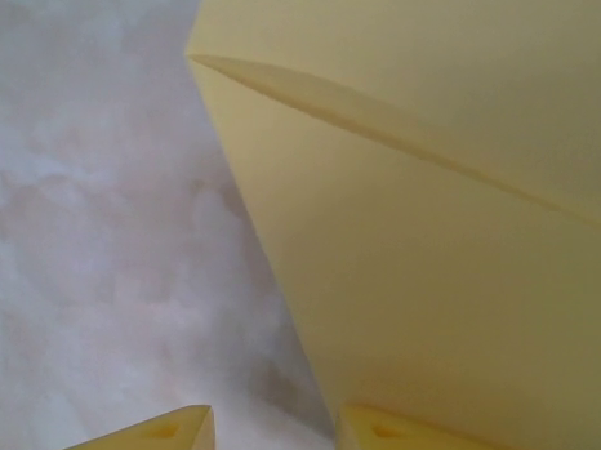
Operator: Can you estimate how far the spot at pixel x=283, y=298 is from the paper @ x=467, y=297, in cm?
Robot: Around 3.4cm, point to point.
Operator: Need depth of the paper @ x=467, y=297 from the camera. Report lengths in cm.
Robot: Somewhere near 8.0cm.
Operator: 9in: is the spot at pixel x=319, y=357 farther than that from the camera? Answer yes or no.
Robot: No
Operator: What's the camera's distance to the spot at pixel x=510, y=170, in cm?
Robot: It's roughly 7.3cm from the lens.
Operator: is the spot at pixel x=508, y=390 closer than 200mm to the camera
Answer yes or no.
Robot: Yes
